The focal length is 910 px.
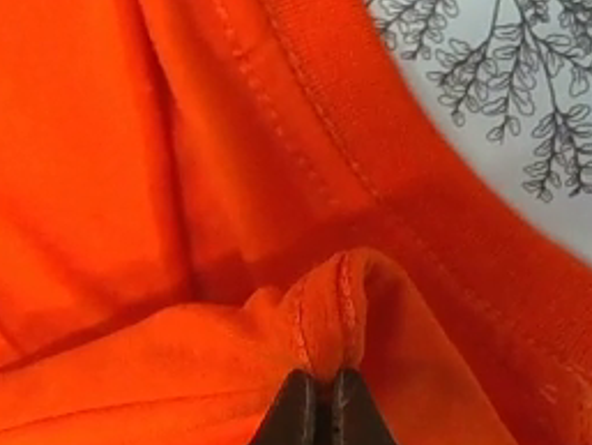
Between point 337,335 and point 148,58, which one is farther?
point 148,58

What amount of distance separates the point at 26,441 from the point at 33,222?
4.9cm

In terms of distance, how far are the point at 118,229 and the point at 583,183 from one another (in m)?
0.10

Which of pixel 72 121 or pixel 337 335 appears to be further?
pixel 72 121

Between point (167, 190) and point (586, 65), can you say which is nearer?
point (586, 65)

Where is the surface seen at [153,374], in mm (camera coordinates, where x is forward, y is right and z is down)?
(183, -29, 31)

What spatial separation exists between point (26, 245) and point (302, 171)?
0.07 meters

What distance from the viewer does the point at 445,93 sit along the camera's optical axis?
169mm

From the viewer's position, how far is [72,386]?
0.20 meters

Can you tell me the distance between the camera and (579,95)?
0.16 meters

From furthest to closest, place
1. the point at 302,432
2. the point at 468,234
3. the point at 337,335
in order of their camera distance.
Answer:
the point at 468,234 → the point at 337,335 → the point at 302,432

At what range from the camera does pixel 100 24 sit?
0.564 feet

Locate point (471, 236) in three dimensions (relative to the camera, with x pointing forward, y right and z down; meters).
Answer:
(0.174, 0.034, 0.003)

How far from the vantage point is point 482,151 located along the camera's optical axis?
17.1cm

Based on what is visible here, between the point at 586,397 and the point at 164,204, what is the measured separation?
92 mm

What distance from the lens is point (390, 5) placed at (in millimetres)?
165

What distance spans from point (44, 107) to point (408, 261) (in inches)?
3.11

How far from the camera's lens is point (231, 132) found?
0.563 feet

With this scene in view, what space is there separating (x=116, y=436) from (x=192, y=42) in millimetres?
84

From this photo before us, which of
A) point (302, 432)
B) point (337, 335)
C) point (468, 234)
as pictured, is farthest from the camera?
point (468, 234)

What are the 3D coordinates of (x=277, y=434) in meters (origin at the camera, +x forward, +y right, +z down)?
(0.111, -0.002, 0.026)

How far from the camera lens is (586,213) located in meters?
0.17

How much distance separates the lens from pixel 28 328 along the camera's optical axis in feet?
0.68
